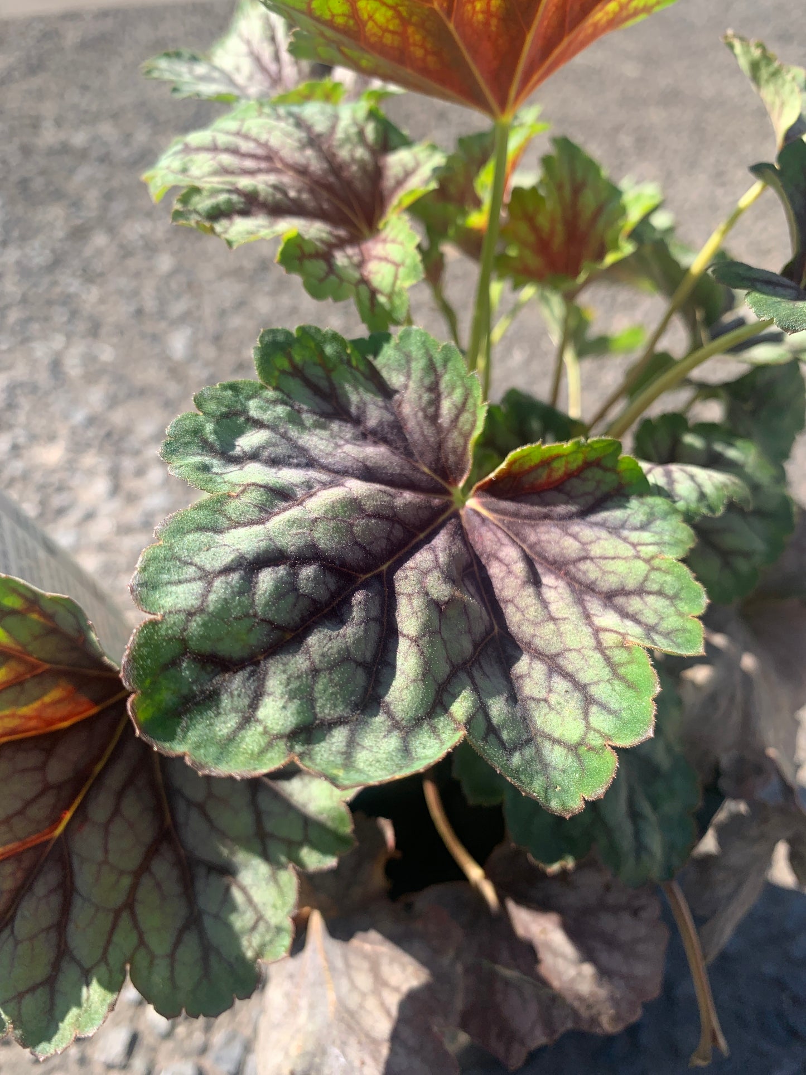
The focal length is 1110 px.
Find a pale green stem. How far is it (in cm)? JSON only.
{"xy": [487, 264], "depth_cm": 20.5}
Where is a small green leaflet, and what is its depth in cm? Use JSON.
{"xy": [400, 581], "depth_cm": 16.2}
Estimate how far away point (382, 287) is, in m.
0.192
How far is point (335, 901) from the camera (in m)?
0.209
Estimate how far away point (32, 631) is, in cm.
16.6
